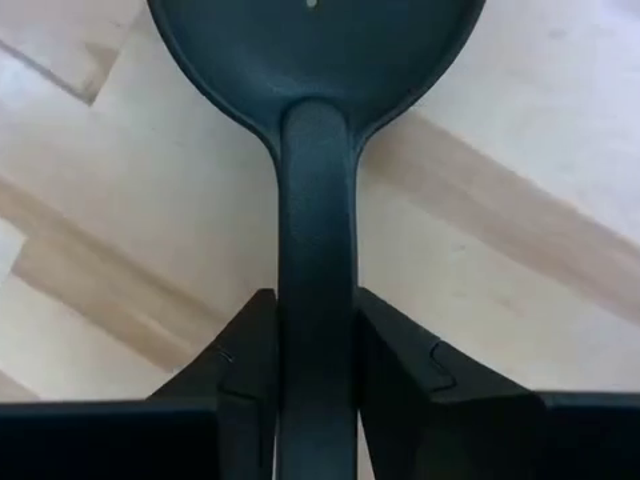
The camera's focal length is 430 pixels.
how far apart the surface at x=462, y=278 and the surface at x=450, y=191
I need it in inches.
0.9 inches
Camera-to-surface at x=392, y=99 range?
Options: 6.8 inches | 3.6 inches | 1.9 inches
3.6 inches
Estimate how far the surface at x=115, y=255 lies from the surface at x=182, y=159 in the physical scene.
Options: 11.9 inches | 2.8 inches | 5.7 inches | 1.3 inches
1.3 inches
